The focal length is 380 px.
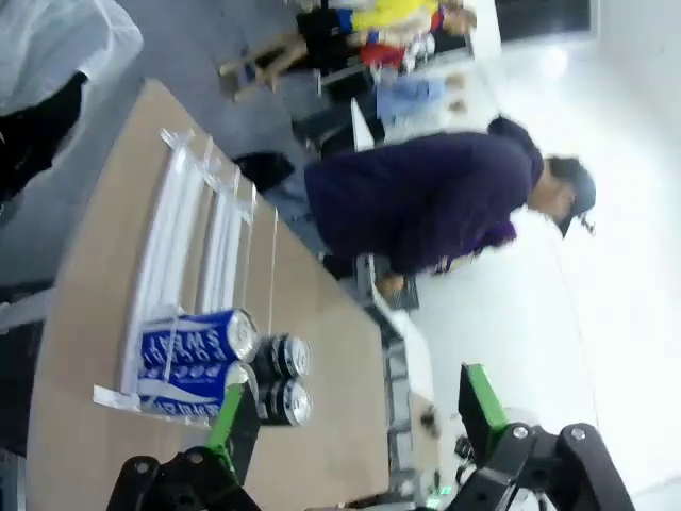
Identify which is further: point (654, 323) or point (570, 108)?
point (570, 108)

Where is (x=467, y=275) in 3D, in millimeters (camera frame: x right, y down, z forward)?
(1640, 2, 5114)

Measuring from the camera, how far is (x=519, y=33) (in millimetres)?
4123

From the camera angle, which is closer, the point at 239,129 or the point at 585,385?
the point at 239,129

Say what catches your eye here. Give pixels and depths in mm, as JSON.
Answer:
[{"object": "blue cans", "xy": [197, 339], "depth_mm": 354}, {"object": "dispenser", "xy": [181, 245], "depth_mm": 494}, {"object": "black cans", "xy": [282, 357], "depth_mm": 439}]

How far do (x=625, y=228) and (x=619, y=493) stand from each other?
535.9 centimetres

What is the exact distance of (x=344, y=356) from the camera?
1.033 metres

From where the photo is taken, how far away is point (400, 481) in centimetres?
259.3

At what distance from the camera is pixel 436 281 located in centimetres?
522.6

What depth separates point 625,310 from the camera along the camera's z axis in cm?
398.4

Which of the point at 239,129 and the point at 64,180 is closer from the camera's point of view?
the point at 64,180

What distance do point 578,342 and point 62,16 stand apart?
5249 millimetres

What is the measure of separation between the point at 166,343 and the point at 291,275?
45.7cm

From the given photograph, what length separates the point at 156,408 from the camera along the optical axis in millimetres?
354

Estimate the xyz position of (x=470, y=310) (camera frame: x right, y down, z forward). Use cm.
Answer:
(162.5, 46.8, 491.2)

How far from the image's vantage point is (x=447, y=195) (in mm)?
923

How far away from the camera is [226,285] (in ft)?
1.894

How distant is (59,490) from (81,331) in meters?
0.161
